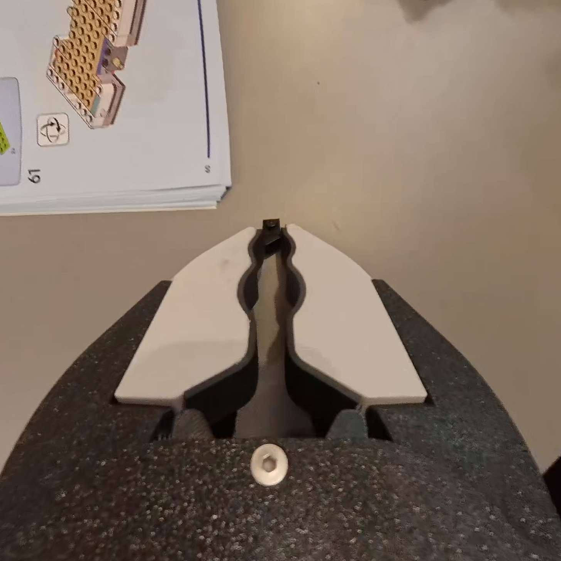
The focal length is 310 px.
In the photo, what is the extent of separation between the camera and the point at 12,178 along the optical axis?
146 millimetres

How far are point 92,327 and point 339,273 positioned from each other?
0.388 ft

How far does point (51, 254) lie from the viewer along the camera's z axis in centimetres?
14.7

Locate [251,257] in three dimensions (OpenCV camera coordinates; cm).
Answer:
(-1.0, -0.8, 10.4)

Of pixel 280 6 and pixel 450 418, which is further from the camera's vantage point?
pixel 280 6

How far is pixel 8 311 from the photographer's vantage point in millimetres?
146

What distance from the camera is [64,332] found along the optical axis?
0.476ft

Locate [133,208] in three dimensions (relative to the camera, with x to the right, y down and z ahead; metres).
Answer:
(-0.072, -0.036, 0.147)

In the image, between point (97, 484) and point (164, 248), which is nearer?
point (97, 484)

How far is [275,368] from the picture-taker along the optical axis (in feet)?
0.469

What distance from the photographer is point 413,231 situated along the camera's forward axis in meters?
0.144

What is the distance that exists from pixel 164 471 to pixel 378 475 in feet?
0.109

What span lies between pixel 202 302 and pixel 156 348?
0.059ft

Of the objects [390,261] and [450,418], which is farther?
[390,261]

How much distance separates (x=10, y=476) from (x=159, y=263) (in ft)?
0.334

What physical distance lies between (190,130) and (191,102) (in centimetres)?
1.3

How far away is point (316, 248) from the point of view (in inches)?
4.30

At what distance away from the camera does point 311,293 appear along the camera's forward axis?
90 millimetres

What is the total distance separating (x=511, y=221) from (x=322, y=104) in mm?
104

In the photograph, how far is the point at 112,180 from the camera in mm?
146

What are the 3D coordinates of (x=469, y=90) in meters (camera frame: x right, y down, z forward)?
(0.092, -0.094, 0.147)
